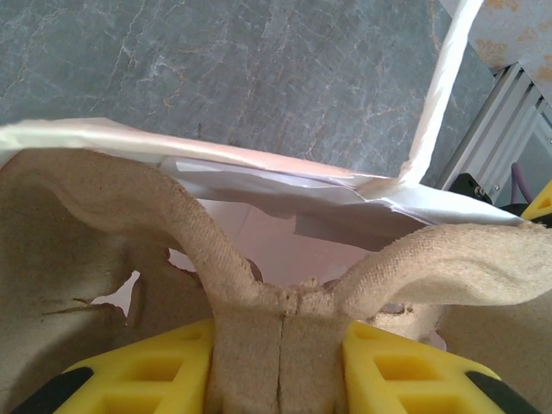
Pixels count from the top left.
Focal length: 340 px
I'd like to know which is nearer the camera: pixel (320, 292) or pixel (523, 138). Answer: pixel (320, 292)
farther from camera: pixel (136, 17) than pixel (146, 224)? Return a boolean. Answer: true
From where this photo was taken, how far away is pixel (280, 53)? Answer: around 36.6cm
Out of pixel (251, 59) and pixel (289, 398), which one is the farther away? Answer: pixel (251, 59)
